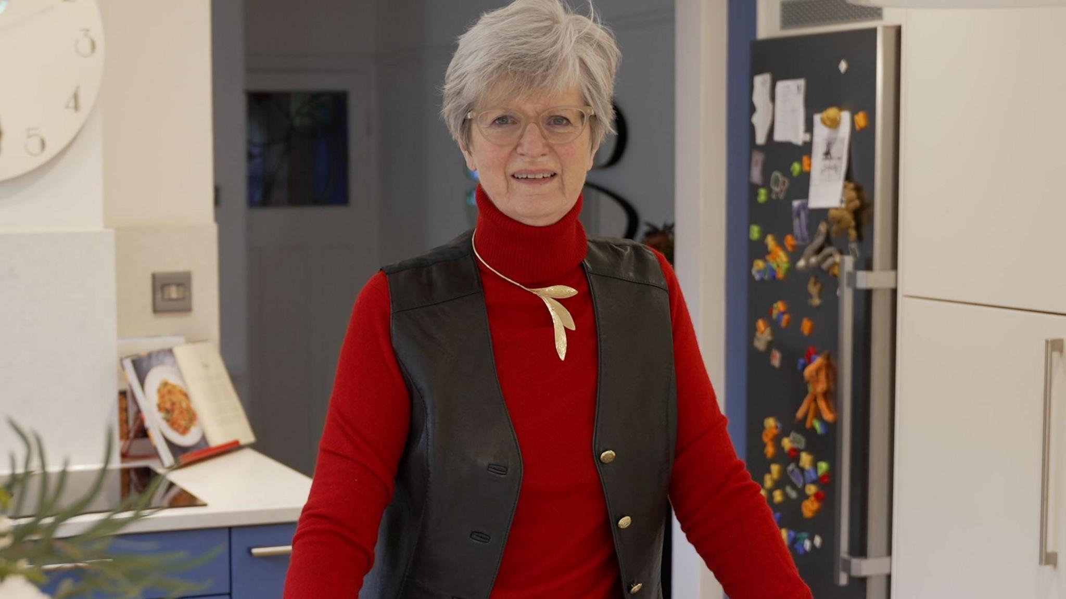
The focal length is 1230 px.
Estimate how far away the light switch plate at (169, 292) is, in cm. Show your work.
Edge pixels: (171, 271), (171, 313)
Actual size ~ 9.6 cm
Apparent size = 313 - 271 = 42 px
Distance from the camera = focal length * actual size / apparent size = 1230 * 9.6 / 42 = 281.1 cm
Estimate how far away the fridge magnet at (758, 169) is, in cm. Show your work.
Edge pixels: (758, 149), (755, 184)
Actual size ~ 10.1 cm
Apparent size = sqrt((758 - 755)**2 + (184 - 149)**2) = 35 px
Distance from the camera = focal length * actual size / apparent size = 1230 * 10.1 / 35 = 354.9 cm
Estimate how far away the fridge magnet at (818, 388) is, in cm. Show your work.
Edge pixels: (822, 353), (822, 432)
Actual size ~ 20.6 cm
Apparent size = 432 - 353 = 79 px
Distance from the camera = focal length * actual size / apparent size = 1230 * 20.6 / 79 = 320.7 cm
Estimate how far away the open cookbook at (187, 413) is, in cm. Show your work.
Edge pixels: (167, 348), (211, 457)
Actual size ~ 25.2 cm
Apparent size = sqrt((211 - 167)**2 + (457 - 348)**2) = 118 px
Distance from the camera = focal length * actual size / apparent size = 1230 * 25.2 / 118 = 262.7 cm
